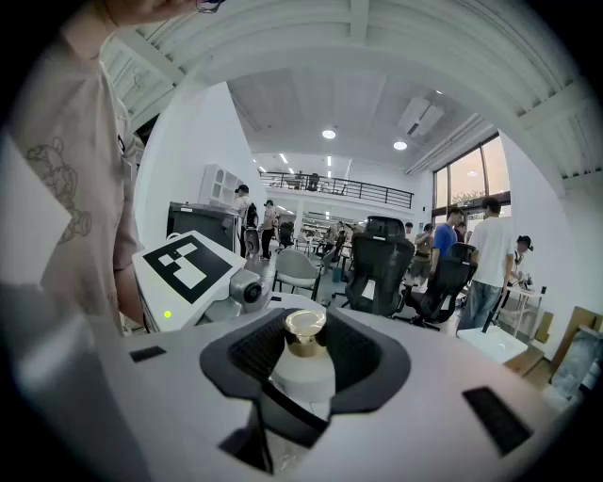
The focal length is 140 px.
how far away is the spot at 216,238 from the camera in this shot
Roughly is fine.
1.1 m

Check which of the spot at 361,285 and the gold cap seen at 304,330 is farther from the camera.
The spot at 361,285

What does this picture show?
It shows a wide fisheye view of a gripper holding a gold-topped white object in a busy, open workspace.

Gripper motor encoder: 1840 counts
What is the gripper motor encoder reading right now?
1840 counts

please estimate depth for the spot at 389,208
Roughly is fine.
4.8 m

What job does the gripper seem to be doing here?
It seems to be gripping or handling a white object with a gold top.

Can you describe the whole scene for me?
A black gripper holds a white object with a shiny gold top above a pale surface, with a black-and-white square marker off to the left. Behind it is a bright, white-walled room with office chairs, desks and several people standing around. There is a railed upper level at the back and large windows on the right.

